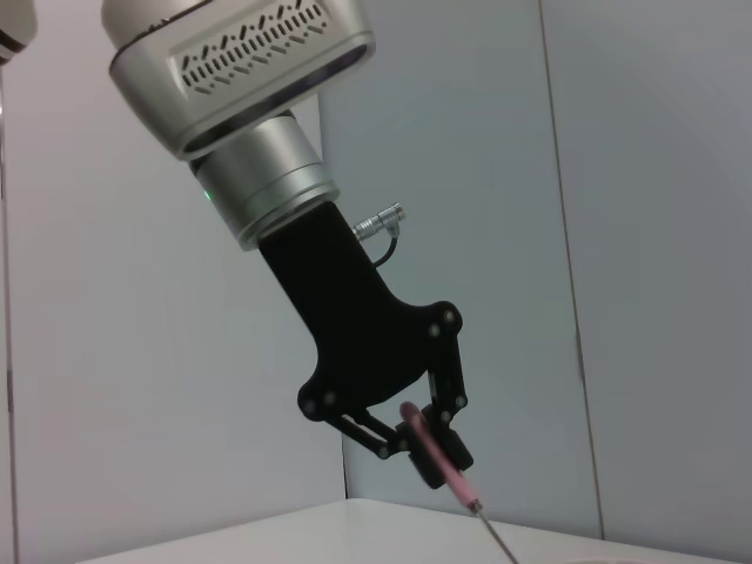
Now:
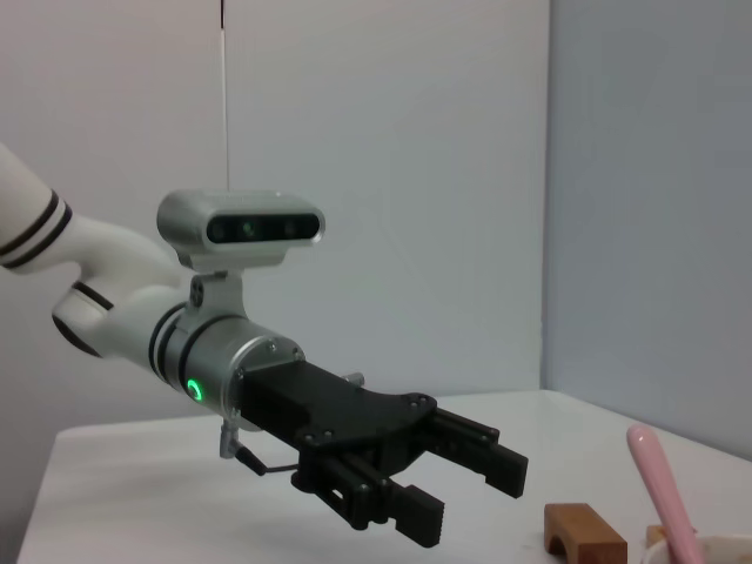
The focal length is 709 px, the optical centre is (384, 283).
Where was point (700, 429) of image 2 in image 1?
[487, 510]
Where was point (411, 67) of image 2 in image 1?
[194, 202]
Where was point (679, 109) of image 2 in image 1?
[434, 234]
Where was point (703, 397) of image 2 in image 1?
[485, 480]
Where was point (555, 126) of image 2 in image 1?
hidden
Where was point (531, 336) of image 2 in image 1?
[327, 449]
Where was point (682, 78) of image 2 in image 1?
[433, 208]
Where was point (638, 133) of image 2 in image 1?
[403, 254]
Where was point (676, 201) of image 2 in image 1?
hidden
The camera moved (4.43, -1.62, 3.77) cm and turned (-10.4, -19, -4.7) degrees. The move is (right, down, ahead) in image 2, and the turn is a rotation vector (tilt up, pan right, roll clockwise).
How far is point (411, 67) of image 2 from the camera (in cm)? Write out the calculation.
Match in image 1: (194, 202)
Lens distortion: small
With the camera's turn undone = (194, 202) rotated by (10.4, 19, 4.7) degrees = (444, 65)
Parallax in x = 444 - 411 = 33 px
Pixels from centre = 444 - 384 = 60 px
Depth = (focal length × move right - pixels from centre × move ahead) / parallax = (709 × 4.43 - 60 × 3.77) / 33 = (3140.87 - 226.2) / 33 = 2914.67 / 33 = 88.3 cm
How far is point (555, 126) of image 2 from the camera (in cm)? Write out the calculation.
Match in image 1: hidden, so can't triangulate
Depth by eye ≈ 93.9 cm
